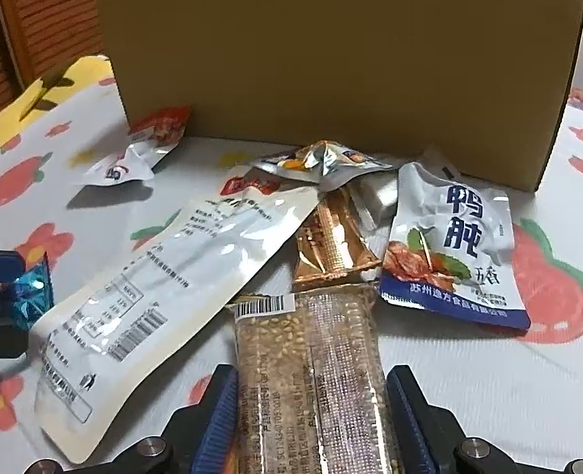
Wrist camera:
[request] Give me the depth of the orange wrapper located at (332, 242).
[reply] The depth is 6.0 inches.
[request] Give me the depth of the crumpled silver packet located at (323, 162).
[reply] The depth is 7.1 inches.
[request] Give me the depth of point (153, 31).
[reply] The depth is 8.5 inches.
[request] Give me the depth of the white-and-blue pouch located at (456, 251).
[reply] The depth is 5.7 inches.
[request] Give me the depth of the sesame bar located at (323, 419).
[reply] The depth is 3.6 inches.
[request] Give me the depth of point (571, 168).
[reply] The depth is 8.5 inches.
